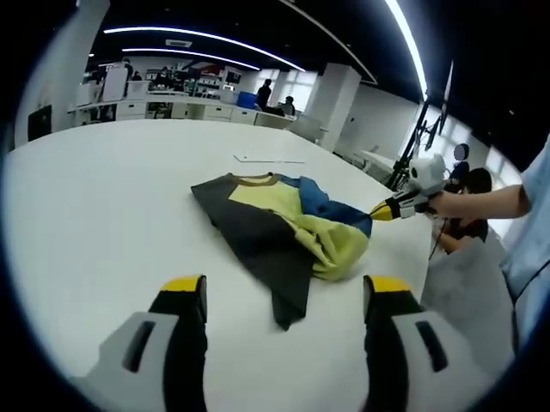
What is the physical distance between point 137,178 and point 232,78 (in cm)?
549.1

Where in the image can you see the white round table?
[103, 197]

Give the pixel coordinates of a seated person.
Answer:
[475, 184]

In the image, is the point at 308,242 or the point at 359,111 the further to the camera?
the point at 359,111

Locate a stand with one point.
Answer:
[423,129]

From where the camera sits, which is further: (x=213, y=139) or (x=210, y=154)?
(x=213, y=139)

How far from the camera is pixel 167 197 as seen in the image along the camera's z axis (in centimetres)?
27.7

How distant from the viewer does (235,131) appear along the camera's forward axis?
2.732 feet

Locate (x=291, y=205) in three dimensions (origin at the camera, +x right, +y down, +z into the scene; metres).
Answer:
(0.018, 0.009, 0.378)

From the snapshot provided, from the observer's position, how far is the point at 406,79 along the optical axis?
2.803 meters

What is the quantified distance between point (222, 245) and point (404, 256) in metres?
0.399

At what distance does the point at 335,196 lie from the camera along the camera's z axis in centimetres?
50.9

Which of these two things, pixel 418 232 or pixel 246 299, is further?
pixel 418 232

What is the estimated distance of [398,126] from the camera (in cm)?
396.2

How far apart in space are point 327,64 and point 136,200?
5.341 meters

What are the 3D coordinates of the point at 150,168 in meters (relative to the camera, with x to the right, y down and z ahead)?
(-0.307, -0.076, 0.334)

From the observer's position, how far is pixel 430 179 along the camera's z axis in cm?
26.6

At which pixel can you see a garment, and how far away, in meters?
[279,225], 0.254 meters

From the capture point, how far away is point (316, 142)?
10.115 feet

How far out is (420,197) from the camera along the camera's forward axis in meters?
0.292

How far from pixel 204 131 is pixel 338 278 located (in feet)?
2.462
